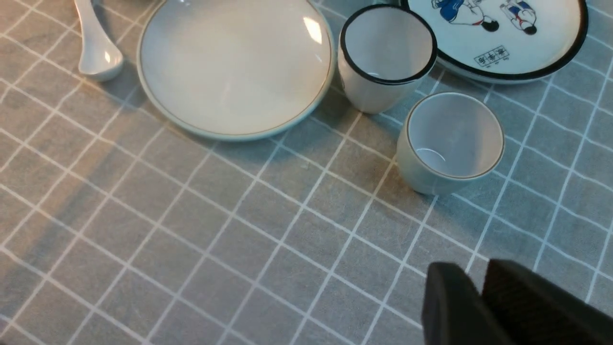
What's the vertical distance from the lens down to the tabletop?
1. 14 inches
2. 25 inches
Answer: 1
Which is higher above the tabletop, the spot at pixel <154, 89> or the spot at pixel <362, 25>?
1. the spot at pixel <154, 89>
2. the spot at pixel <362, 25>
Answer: 2
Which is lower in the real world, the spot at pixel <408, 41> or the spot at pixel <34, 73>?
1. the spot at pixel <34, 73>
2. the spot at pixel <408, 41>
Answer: 1
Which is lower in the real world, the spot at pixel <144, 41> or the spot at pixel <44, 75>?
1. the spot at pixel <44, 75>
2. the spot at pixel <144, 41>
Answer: 1
